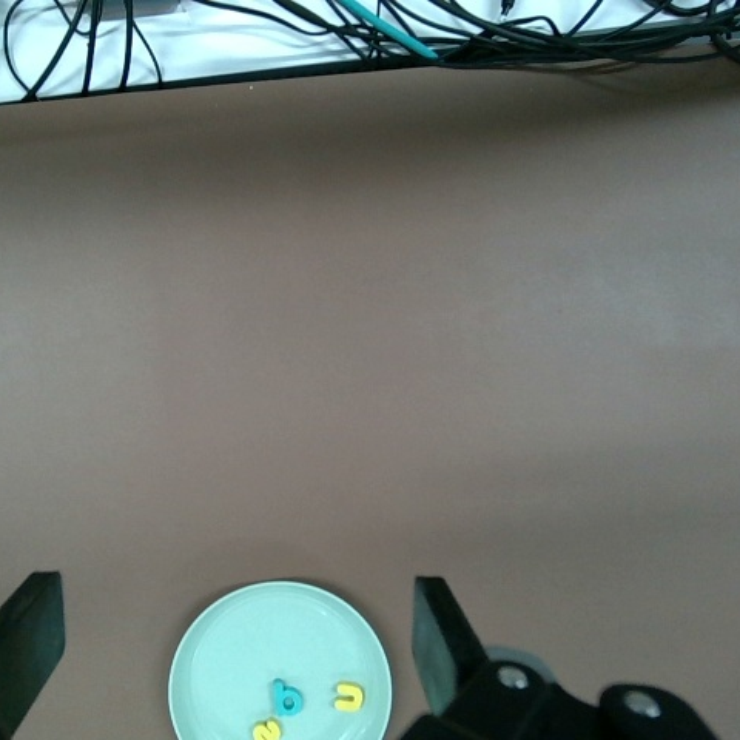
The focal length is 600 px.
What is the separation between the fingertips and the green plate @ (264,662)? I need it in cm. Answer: About 43.6 cm
